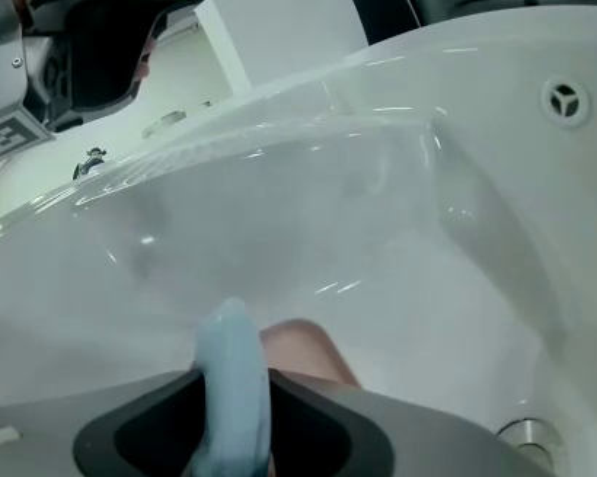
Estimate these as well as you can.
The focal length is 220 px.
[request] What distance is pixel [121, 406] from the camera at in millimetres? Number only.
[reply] 46
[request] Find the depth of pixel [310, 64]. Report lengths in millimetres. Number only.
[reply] 331
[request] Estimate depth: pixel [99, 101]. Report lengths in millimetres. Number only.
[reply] 89
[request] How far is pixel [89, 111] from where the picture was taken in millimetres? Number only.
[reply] 88
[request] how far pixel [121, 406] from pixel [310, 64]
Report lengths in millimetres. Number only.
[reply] 458
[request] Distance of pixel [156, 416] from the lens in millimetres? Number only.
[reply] 51
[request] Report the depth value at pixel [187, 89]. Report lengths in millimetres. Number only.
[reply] 2919
